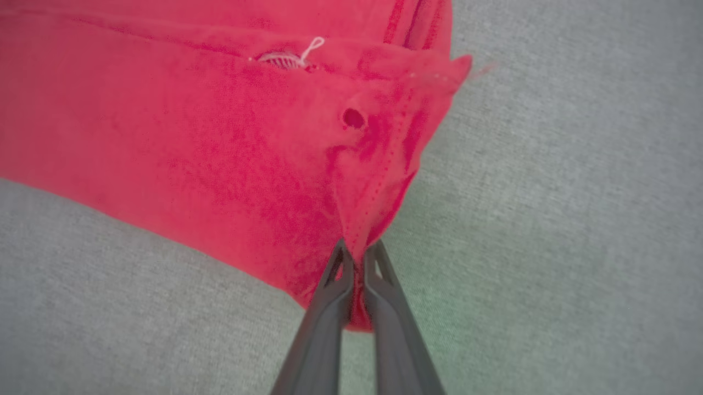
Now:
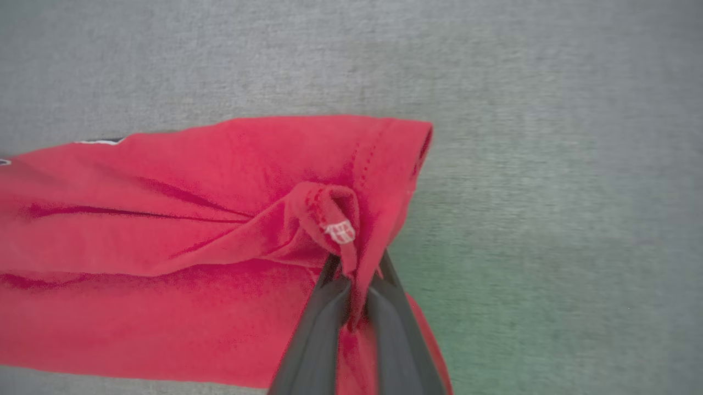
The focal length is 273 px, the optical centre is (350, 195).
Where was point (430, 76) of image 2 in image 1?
[545, 183]
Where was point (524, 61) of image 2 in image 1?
[623, 198]
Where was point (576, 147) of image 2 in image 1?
[638, 288]
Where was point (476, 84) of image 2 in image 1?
[581, 205]
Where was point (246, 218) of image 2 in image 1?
hidden
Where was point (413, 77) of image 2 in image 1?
[531, 178]
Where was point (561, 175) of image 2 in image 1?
[620, 308]
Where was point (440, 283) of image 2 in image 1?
[497, 373]
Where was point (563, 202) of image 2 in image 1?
[614, 331]
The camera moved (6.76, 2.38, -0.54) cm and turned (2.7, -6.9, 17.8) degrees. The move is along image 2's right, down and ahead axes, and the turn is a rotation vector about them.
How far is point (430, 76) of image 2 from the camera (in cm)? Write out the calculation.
In image 1: (545, 183)
Lens distortion: small
Corrected for the turn = (545, 183) rotated by (-2.7, 6.9, -17.8) degrees = (585, 125)
Parallax in x = 585 − 430 = 155 px
Pixels from centre = 585 − 350 = 235 px
Depth = (focal length × move right − pixels from centre × move ahead) ÷ parallax = (273 × 6.76 − 235 × (-0.54)) ÷ 155 = (1845.48 − (-126.9)) ÷ 155 = 1972.38 ÷ 155 = 12.7 cm
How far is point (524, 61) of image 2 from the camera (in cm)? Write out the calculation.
In image 1: (623, 198)
Lens distortion: too large to triangulate
Depth ≈ 12.1 cm
